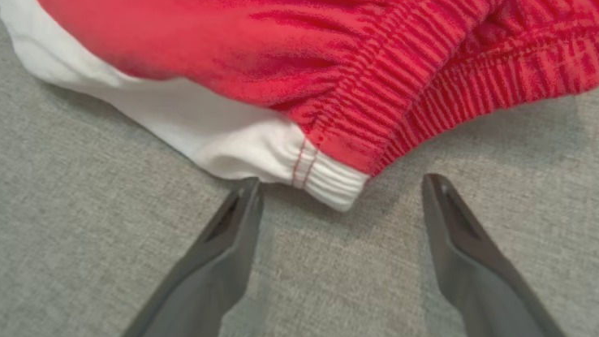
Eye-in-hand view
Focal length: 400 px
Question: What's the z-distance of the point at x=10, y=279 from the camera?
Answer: I'd estimate 127 millimetres.

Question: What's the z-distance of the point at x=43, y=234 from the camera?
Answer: I'd estimate 133 millimetres.

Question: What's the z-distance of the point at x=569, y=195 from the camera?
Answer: I'd estimate 112 millimetres.

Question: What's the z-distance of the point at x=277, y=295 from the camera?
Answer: I'd estimate 110 millimetres.

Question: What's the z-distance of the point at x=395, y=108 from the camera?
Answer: I'd estimate 95 millimetres.

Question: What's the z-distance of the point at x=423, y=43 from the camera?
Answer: I'd estimate 93 millimetres.

